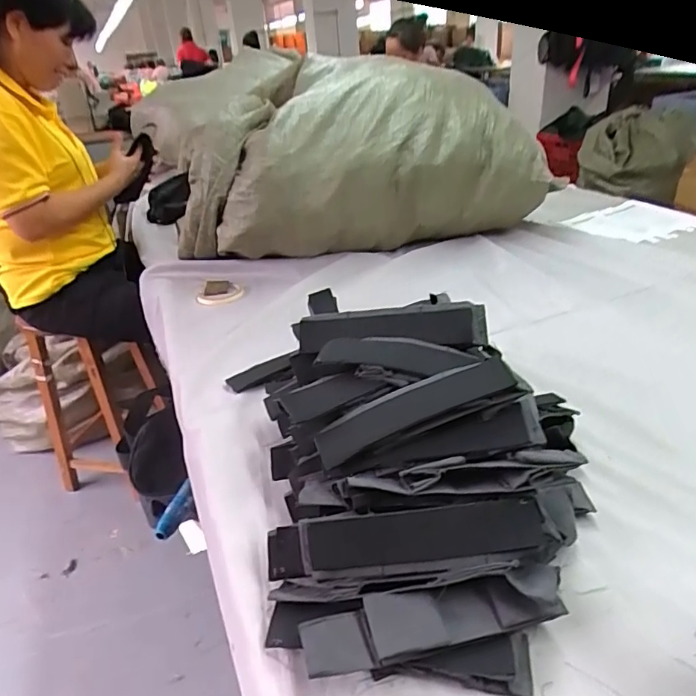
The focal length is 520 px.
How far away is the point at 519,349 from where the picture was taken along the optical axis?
0.795 metres

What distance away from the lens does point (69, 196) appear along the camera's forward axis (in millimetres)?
1208

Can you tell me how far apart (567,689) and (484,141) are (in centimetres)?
108.4

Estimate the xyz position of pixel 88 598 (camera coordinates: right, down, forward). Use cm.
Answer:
(-65.4, 63.1, 131.5)

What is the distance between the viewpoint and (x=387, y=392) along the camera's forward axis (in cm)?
49.3

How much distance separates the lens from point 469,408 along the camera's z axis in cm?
45.7

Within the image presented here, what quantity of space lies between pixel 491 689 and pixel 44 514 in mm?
1634

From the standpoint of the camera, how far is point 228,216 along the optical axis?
3.547 ft

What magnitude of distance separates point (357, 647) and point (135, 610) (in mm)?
1109

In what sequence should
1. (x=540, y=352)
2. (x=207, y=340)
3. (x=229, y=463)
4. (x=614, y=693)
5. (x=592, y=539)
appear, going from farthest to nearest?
1. (x=207, y=340)
2. (x=540, y=352)
3. (x=229, y=463)
4. (x=592, y=539)
5. (x=614, y=693)

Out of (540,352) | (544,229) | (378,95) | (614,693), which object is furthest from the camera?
(544,229)

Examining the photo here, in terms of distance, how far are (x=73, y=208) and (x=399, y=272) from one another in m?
0.785

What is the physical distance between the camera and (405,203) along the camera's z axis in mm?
1117

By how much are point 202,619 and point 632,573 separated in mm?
1051

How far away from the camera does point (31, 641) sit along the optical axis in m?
1.237

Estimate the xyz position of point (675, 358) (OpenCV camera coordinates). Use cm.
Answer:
(47.7, 1.5, 76.0)

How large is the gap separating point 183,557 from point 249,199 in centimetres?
92.7

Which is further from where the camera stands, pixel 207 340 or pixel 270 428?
pixel 207 340

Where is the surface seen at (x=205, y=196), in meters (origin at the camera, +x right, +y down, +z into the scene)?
(-0.289, -0.308, 1.059)

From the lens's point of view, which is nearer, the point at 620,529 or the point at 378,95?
the point at 620,529

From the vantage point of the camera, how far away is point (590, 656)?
15.56 inches

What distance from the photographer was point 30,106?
116.0 centimetres

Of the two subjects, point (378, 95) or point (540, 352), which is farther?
point (378, 95)
